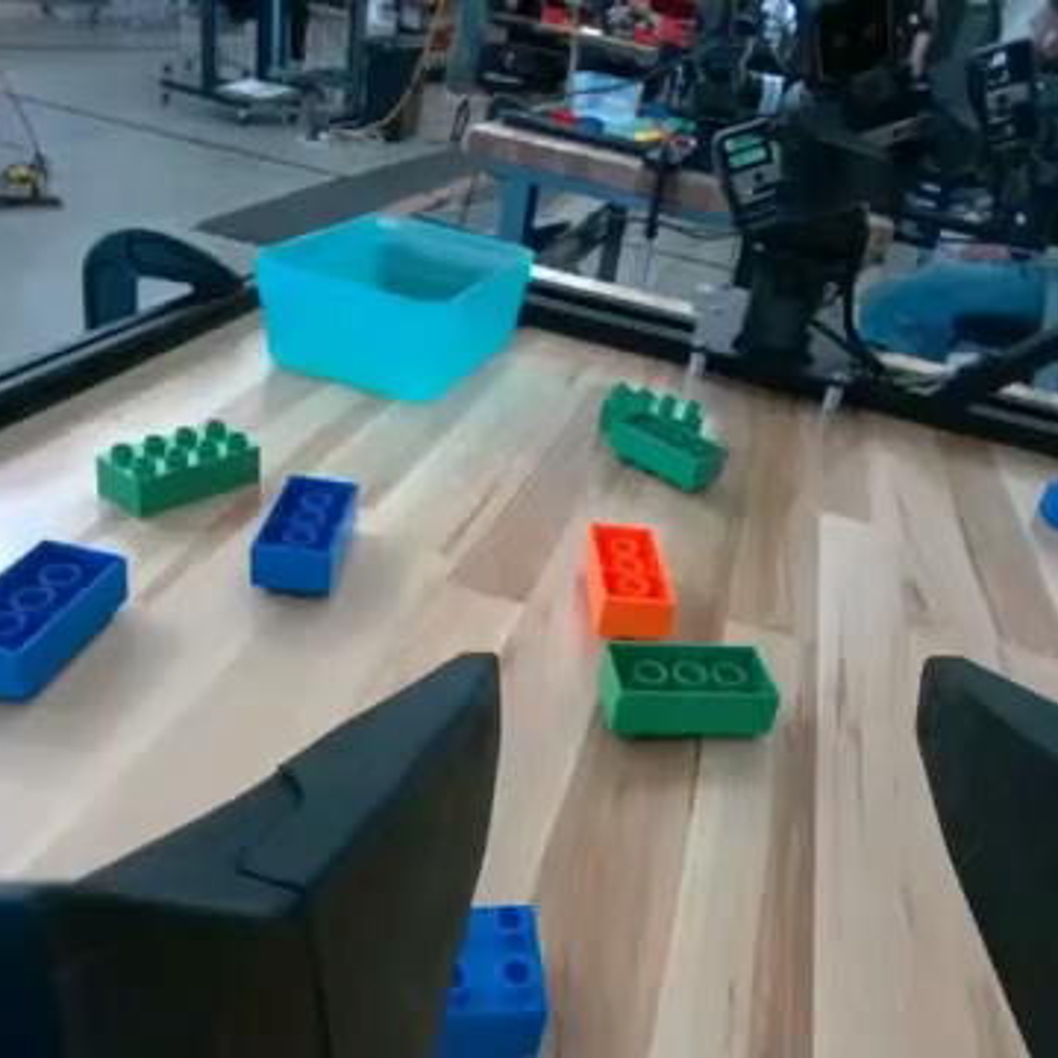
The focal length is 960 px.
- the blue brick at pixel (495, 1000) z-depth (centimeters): 23.6
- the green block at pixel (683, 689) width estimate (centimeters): 3.6
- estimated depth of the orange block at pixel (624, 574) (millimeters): 418
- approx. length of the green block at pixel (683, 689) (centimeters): 6.8
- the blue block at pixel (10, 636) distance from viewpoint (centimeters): 30.9
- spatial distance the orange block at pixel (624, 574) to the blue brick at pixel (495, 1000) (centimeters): 20.9
